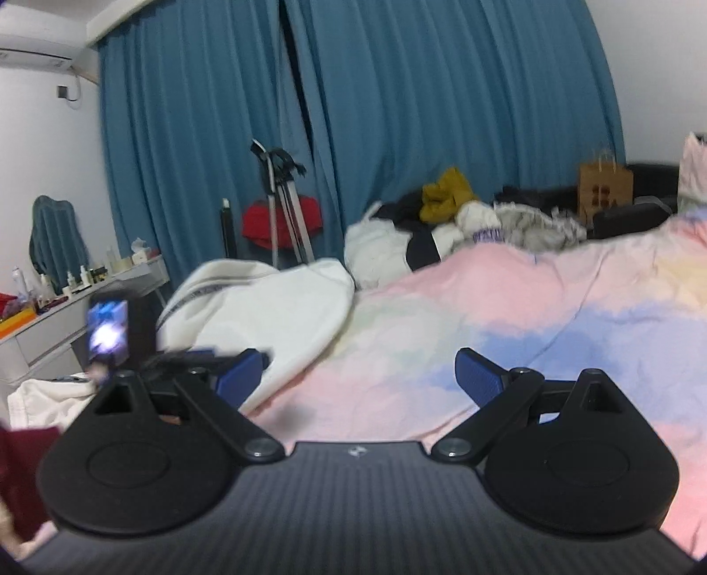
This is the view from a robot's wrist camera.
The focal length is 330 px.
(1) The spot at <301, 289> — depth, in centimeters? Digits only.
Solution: 59.9
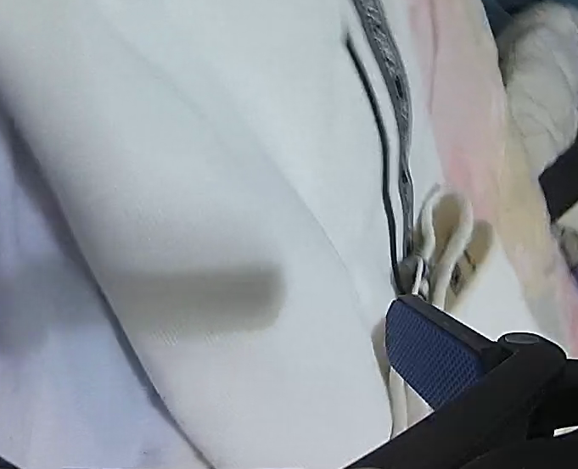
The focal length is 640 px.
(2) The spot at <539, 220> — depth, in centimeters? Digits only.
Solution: 79.5
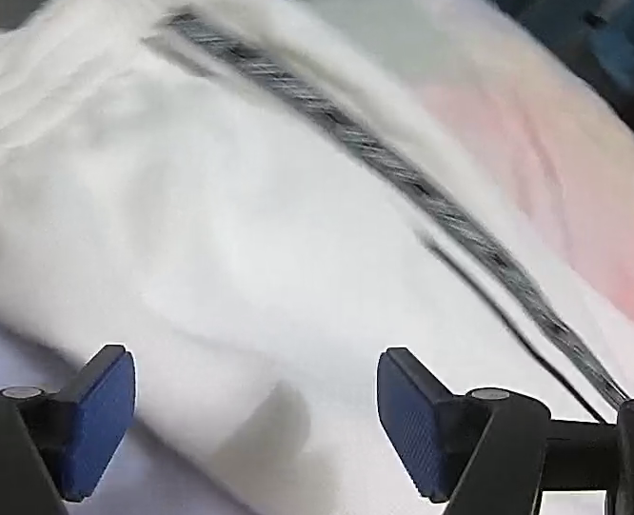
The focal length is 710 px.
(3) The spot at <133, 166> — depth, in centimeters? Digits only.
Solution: 26.0
